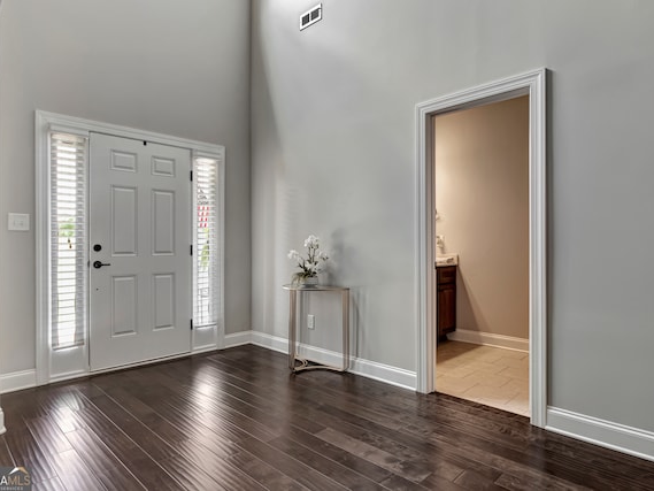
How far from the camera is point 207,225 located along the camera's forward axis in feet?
14.4

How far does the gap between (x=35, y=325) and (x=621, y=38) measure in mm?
4524

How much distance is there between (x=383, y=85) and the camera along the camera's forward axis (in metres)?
3.39

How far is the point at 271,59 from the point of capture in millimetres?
4487

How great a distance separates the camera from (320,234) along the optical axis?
3943 millimetres

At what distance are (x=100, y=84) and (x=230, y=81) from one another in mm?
1403

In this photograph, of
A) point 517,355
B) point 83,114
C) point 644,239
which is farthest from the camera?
point 517,355

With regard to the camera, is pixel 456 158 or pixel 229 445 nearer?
pixel 229 445

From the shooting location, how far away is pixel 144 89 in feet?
12.9

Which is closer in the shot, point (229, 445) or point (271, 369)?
point (229, 445)

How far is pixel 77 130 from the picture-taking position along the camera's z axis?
11.4 feet

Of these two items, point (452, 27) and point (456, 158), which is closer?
point (452, 27)

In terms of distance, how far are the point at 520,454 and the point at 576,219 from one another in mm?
1377

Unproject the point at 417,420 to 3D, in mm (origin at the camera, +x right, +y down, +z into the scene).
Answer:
(592, 1138, 2632)

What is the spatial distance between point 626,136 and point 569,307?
39.9 inches

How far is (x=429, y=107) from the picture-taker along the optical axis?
306 centimetres

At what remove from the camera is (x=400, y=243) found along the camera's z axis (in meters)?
3.27

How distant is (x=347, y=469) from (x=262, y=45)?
172 inches

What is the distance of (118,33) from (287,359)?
11.5 feet

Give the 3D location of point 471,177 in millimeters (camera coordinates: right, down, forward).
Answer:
(1706, -799, 4756)

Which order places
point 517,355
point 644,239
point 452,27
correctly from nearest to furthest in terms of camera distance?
point 644,239, point 452,27, point 517,355

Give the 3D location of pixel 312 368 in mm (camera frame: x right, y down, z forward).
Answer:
(-137, 1135, 3727)

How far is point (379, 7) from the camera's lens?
3.41 meters
